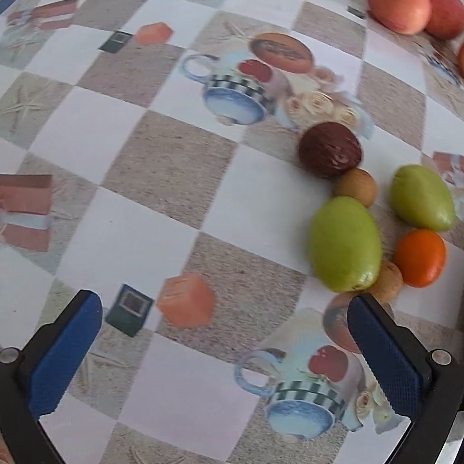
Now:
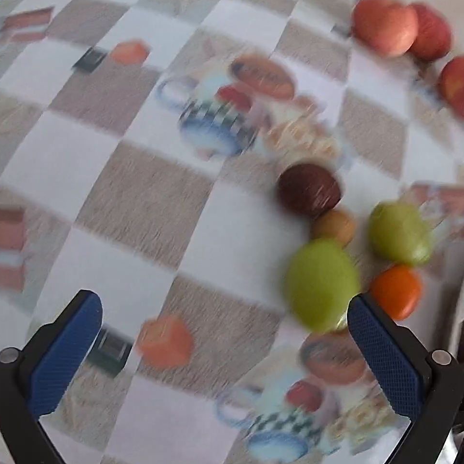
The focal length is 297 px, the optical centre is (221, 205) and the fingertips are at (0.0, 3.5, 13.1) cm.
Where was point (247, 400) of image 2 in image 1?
[269, 365]
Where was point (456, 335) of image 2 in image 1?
out of view
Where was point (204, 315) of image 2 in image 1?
[225, 274]
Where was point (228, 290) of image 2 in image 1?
[251, 249]
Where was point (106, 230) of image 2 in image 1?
[130, 193]
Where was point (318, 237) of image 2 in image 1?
[339, 197]
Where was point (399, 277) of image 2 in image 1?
[423, 240]
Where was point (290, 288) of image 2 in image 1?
[313, 249]
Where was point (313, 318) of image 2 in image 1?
[336, 279]
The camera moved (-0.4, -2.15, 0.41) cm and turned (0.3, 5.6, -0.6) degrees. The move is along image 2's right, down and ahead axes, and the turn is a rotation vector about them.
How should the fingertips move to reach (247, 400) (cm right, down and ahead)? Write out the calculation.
Match in image 1: (269, 365)
Lens distortion: too large to triangulate
Depth by eye ≈ 14.1 cm
Right of the camera ≈ 1.5 cm
Down from the camera ≈ 11.0 cm
Offset = (right, down, depth) − fingertips = (1.5, 11.0, 14.1) − (0.0, 3.5, 13.1) = (1.5, 7.5, 1.0) cm
Would the fingertips close on that exact spot? no
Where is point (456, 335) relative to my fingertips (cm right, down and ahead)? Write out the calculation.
Match in image 1: out of view, so can't triangulate
Depth by eye ≈ 14.0 cm
Right of the camera ≈ 15.9 cm
Down from the camera ≈ 8.8 cm
Offset = (right, down, depth) − fingertips = (15.9, 8.8, 14.0) − (0.0, 3.5, 13.1) = (15.9, 5.3, 0.9) cm
Would the fingertips close on that exact spot? no
